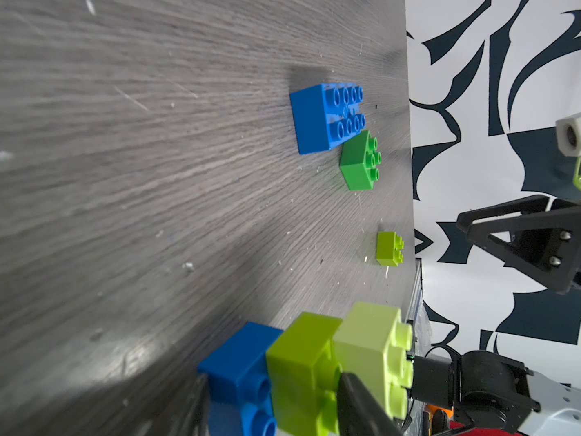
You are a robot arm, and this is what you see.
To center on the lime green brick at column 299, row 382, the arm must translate right.
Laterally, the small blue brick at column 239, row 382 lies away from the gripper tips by 0.3 in to the left.
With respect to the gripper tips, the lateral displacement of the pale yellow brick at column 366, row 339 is 1.3 in to the right.
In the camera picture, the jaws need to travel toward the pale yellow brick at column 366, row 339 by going up.
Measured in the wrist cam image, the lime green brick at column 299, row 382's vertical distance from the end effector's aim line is 0.5 in up.
